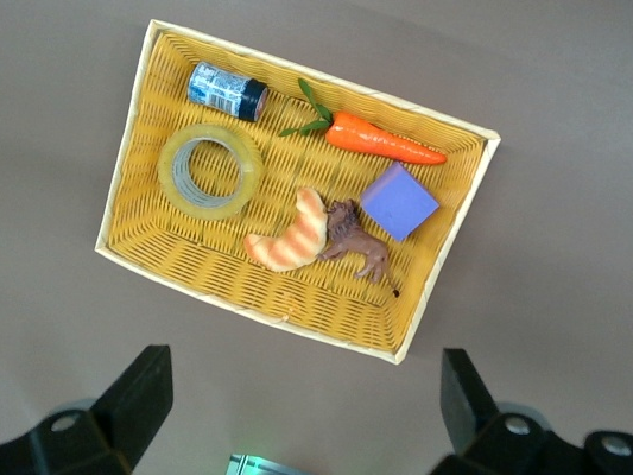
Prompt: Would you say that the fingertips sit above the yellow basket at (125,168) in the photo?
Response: No.

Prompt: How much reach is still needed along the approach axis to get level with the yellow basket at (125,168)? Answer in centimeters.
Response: Approx. 36.8 centimeters.

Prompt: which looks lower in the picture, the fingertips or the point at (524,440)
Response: In the picture, the point at (524,440) appears lower than the fingertips.

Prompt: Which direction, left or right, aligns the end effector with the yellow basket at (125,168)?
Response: Confirmed: left.

